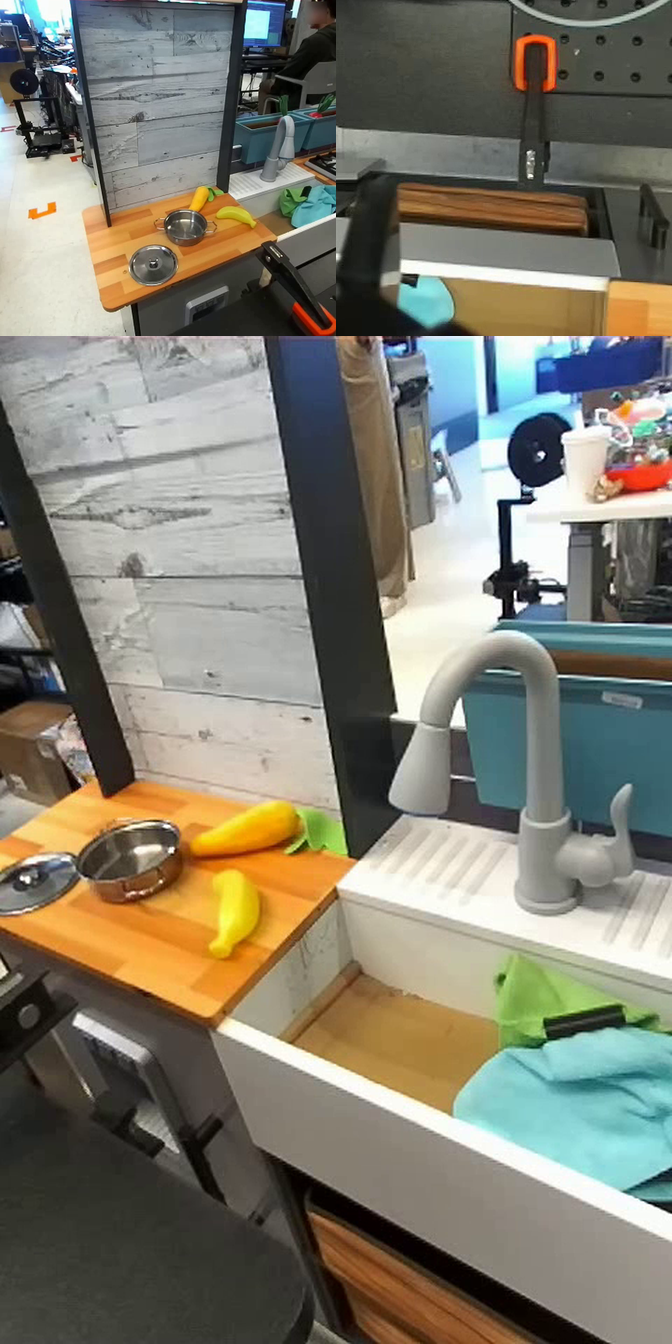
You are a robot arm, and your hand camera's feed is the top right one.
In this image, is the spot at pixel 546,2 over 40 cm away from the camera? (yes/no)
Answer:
yes
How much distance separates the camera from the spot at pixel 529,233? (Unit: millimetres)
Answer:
947 mm, roughly.
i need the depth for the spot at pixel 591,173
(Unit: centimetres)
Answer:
Its depth is about 133.5 cm.
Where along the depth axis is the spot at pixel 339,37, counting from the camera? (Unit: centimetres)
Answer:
61.9 cm from the camera.
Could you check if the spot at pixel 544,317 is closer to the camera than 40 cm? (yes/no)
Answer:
no
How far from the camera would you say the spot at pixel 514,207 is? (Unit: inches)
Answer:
The depth is 44.4 in.
